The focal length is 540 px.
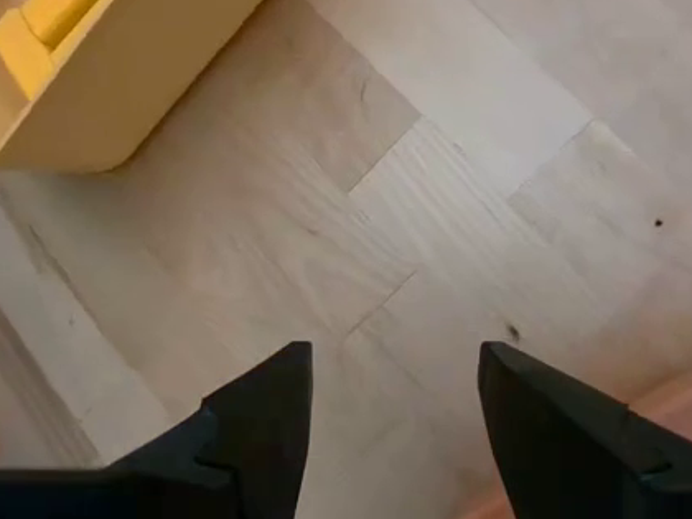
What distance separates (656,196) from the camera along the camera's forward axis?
0.20 metres

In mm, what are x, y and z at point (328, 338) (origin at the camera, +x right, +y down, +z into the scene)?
(-8, 35, 236)

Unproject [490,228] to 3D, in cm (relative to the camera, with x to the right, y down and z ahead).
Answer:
(5.8, -1.3, 21.5)

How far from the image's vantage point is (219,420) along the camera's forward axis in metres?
0.07

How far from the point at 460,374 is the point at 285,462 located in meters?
0.15

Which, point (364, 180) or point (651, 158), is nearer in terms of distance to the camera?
point (651, 158)

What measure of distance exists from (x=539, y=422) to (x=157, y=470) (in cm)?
5.4

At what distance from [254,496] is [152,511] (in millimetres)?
28

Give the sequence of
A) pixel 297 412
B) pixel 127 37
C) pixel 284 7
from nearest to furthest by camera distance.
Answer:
1. pixel 297 412
2. pixel 127 37
3. pixel 284 7

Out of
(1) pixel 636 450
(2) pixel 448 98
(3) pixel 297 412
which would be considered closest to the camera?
(1) pixel 636 450

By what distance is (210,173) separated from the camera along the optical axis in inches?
10.10

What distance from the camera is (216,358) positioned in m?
0.25

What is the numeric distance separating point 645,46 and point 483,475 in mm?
178

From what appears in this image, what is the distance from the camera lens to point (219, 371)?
0.25 m

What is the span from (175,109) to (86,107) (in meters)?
0.06

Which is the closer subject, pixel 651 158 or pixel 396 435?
pixel 651 158

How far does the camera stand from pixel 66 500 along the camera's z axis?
34mm

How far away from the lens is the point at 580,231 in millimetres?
204

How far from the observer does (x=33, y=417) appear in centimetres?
28.7

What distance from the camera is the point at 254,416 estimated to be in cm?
7.0

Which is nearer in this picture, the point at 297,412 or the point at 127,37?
the point at 297,412

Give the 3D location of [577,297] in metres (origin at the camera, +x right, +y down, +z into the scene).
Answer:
(0.089, 0.015, 0.204)
